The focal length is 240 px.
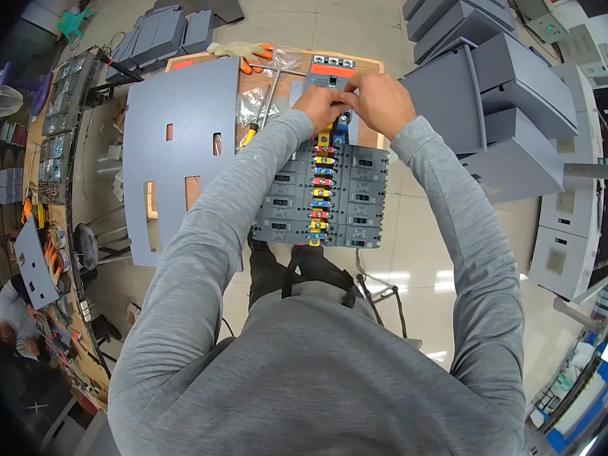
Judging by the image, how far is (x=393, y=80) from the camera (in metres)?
0.260

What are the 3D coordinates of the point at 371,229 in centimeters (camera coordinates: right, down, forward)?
(15.2, 0.5, 51.4)

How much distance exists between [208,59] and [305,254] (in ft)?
2.993

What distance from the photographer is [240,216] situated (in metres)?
0.310

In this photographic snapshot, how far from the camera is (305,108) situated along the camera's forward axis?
345mm

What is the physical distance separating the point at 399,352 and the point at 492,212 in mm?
207

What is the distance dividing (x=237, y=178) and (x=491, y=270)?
342mm

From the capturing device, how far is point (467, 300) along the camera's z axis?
0.743ft

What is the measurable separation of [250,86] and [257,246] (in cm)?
83.1

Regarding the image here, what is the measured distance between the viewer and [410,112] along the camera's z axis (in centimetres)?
25.6

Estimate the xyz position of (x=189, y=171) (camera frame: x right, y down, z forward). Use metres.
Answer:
(-0.318, -0.153, 0.583)

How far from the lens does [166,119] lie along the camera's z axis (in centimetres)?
55.1

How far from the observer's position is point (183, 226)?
27.2 cm

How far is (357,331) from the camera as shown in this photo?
0.994 ft

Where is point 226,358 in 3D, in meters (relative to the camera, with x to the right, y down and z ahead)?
(-0.075, 0.122, 0.188)

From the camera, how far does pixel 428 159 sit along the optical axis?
0.241 m

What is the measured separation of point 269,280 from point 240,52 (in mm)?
696

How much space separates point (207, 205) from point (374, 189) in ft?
1.166
